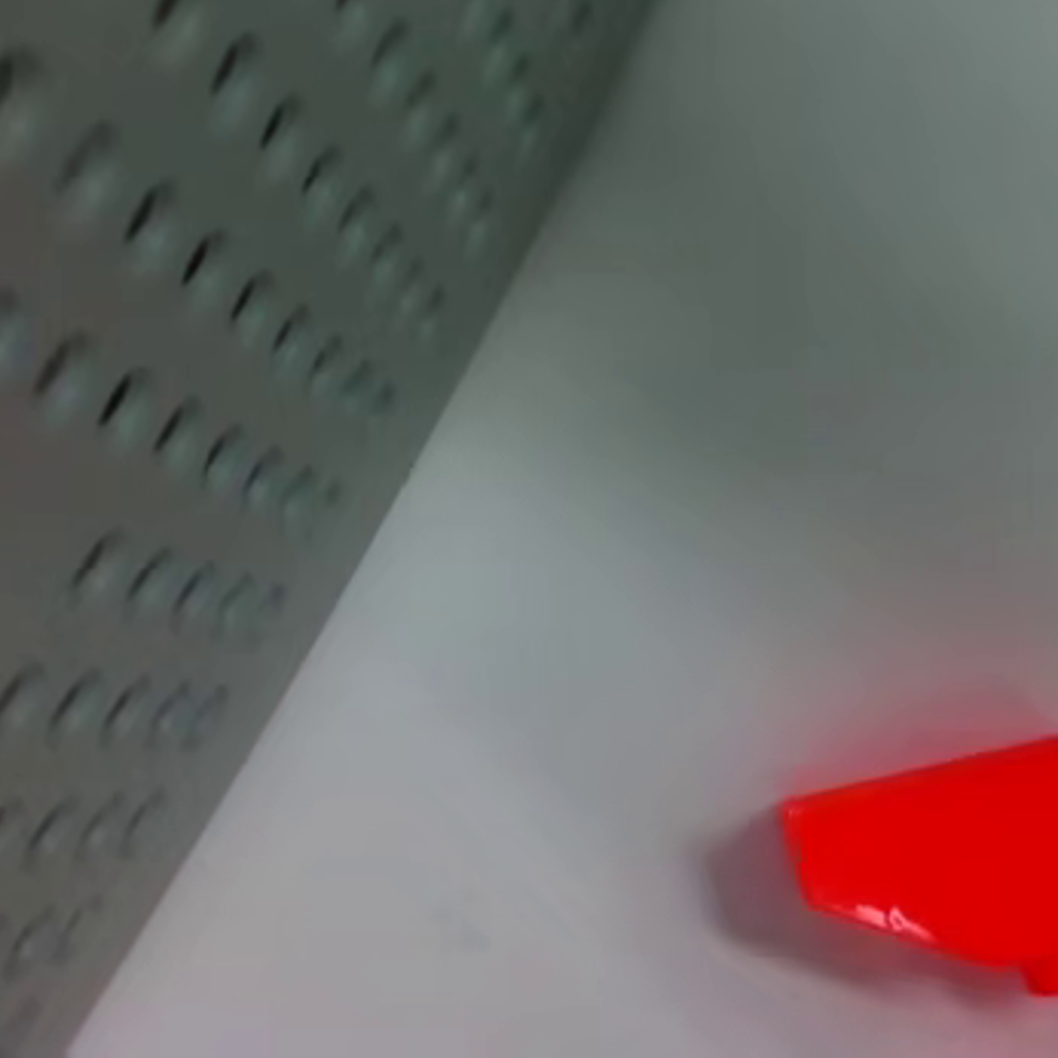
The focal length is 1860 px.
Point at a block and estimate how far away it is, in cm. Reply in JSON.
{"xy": [967, 851], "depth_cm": 17.9}
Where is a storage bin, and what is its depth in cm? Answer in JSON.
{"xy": [175, 175], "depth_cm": 10.8}
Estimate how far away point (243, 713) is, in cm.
17.7
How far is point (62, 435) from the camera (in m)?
0.110
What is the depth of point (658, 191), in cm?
20.9
